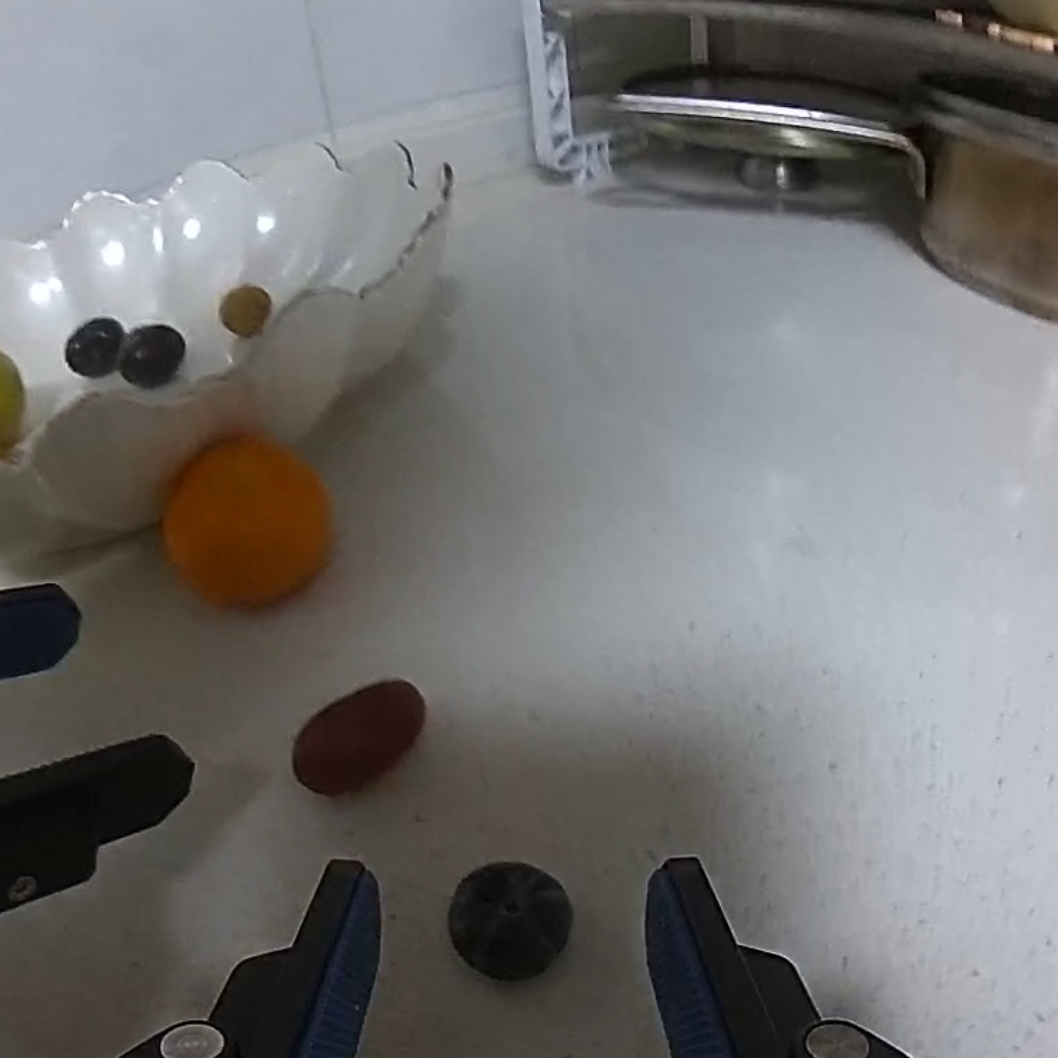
Real dimensions only: which is smaller, the dark berry or the orange near 247,519?
[A] the dark berry [B] the orange
-> [A]
Relative to the orange near 247,519, is the dark berry on the left or the right in the image?
[A] right [B] left
-> [A]
Which way, closer to the camera or farther from it, must the dark berry be carried to arrive at the scalloped bowl near 348,322?
[A] closer [B] farther
-> [B]
